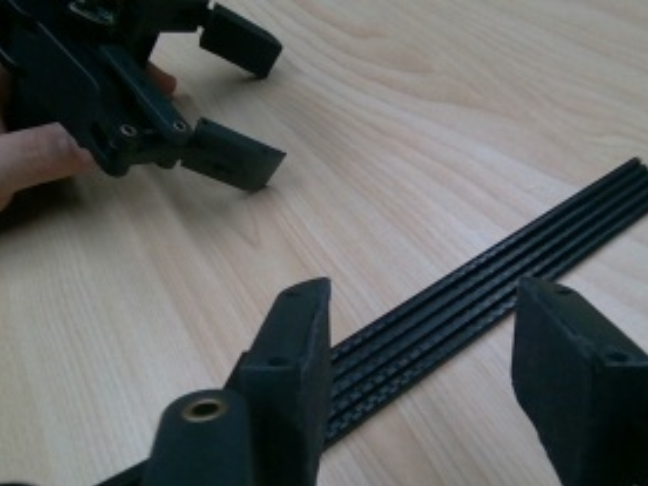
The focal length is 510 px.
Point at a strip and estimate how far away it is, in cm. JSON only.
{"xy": [412, 339], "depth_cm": 17.9}
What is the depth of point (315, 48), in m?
0.306
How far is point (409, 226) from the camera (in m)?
0.213
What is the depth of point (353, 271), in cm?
20.4
